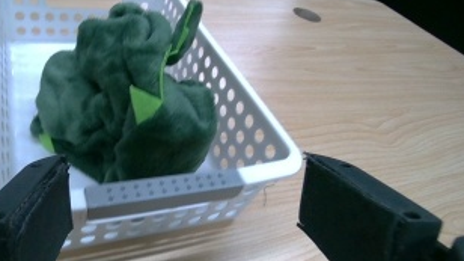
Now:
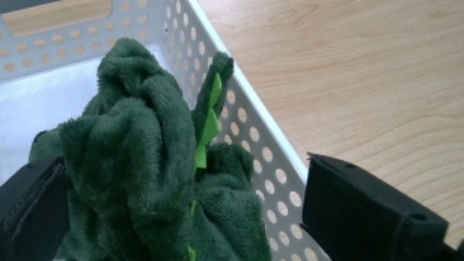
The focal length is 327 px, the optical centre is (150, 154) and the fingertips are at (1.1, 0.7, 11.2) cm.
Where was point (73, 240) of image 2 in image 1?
[69, 116]
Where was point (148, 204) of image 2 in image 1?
[137, 44]
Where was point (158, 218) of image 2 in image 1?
[142, 49]
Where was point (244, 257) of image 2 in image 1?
[197, 109]
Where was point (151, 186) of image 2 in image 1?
[140, 38]
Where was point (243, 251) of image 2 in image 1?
[196, 106]
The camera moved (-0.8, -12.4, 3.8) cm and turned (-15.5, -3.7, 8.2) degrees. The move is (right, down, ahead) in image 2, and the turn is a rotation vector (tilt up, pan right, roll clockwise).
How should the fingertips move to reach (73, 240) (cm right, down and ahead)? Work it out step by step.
In image 1: (69, 116)
Lens distortion: small
Corrected for the turn = (69, 116) rotated by (15.5, 3.7, -8.2) degrees = (75, 34)
Disparity in y = 34 - 240 = -206 px
Pixels from centre = 34 - 154 = -120 px
Depth = (focal length × move down - pixels from centre × move ahead) / disparity = (327 × (-12.4) - (-120) × 3.8) / (-206) = (-4054.8 - (-456)) / (-206) = -3598.8 / (-206) = 17.5 cm
Right of the camera = (x - centre x) × depth / focal length = (73 - 150) × 17.5 / 327 = -4.1 cm
Down from the camera = (y - centre y) × depth / focal length = (240 - 154) × 17.5 / 327 = 4.6 cm
From the fingertips = (right, down, depth) - fingertips = (-4.1, 4.6, 17.5) - (1.1, 0.7, 11.2) = (-5.2, 3.9, 6.3) cm
If I closed now, would that point be between the fingertips? no
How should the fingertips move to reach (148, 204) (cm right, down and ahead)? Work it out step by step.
In image 1: (137, 44)
Lens distortion: small
Corrected for the turn = (137, 44) rotated by (15.5, 3.7, -8.2) degrees = (133, -65)
Disparity in y = -65 - 204 = -269 px
Pixels from centre = -65 - 154 = -219 px
Depth = (focal length × move down - pixels from centre × move ahead) / disparity = (327 × (-12.4) - (-219) × 3.8) / (-269) = (-4054.8 - (-832.2)) / (-269) = -3222.6 / (-269) = 12.0 cm
Right of the camera = (x - centre x) × depth / focal length = (148 - 150) × 12.0 / 327 = -0.1 cm
Down from the camera = (y - centre y) × depth / focal length = (204 - 154) × 12.0 / 327 = 1.8 cm
From the fingertips = (right, down, depth) - fingertips = (-0.1, 1.8, 12.0) - (1.1, 0.7, 11.2) = (-1.2, 1.1, 0.8) cm
If I closed now, would that point be between the fingertips? maybe
